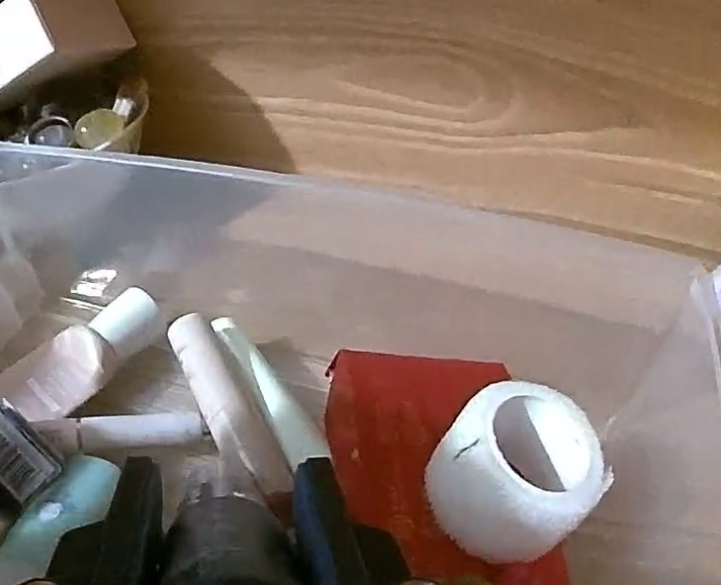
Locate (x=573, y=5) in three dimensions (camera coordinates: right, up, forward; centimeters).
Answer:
(9.5, 11.9, 23.4)

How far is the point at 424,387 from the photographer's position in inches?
6.98

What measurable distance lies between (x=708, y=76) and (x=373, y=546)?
25.1cm

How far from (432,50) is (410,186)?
0.071 metres

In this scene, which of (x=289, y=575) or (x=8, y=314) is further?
(x=8, y=314)

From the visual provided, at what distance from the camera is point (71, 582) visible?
0.075 m

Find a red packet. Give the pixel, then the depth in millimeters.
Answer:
(381, 437), 162 millimeters

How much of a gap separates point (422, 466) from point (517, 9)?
19.1cm

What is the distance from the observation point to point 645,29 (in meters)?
0.232

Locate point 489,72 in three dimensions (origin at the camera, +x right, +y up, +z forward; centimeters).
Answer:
(6.0, 9.6, 26.2)

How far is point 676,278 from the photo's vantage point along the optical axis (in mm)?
165

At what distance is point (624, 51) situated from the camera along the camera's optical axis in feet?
0.790

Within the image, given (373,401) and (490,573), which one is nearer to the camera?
(490,573)

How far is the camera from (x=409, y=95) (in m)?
0.277

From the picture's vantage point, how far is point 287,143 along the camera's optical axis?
1.002 feet

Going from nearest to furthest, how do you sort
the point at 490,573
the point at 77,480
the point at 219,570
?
1. the point at 219,570
2. the point at 490,573
3. the point at 77,480

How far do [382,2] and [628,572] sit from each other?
0.765 ft

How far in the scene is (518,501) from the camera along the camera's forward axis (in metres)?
0.124
